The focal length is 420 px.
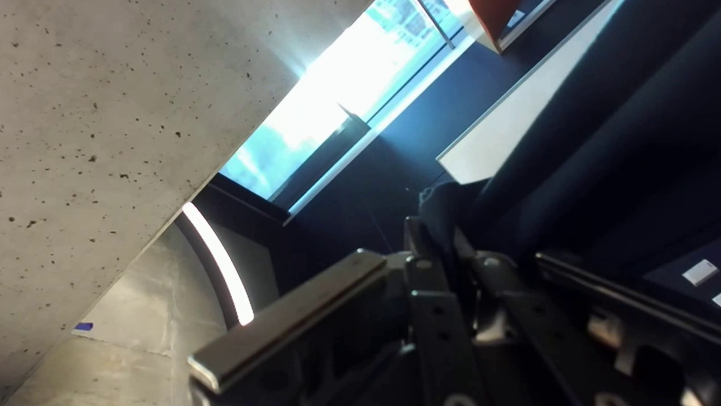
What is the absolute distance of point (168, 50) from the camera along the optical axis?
2.576 ft

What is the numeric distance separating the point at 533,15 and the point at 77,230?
11.302 feet

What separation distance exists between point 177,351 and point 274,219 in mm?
2170

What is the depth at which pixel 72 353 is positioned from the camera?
73.09 inches

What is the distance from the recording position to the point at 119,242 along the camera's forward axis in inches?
38.19

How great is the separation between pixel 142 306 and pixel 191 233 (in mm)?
572

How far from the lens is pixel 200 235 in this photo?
2.658 metres

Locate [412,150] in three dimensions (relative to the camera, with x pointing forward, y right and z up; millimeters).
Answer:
(3740, 459, 462)

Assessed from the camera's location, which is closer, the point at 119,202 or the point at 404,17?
the point at 119,202

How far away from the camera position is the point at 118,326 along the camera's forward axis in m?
2.120

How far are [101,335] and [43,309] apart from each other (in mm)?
1187

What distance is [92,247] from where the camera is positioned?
95.5cm

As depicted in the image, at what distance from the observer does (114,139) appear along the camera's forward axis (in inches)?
33.13

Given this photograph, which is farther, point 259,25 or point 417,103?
point 417,103

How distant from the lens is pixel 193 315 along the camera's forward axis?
8.508ft

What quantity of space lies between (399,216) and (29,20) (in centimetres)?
313.1

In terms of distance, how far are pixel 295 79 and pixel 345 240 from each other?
10.224 feet

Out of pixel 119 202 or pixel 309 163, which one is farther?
pixel 309 163

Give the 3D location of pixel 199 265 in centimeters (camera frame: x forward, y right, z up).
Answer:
(288.5, -109.8, -43.0)

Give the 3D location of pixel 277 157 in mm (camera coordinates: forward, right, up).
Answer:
(4201, -829, 455)

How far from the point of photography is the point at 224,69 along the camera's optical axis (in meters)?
0.836

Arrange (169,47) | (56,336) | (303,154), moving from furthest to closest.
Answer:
(303,154) → (56,336) → (169,47)

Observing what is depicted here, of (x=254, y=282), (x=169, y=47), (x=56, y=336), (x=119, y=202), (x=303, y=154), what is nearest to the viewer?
(x=169, y=47)
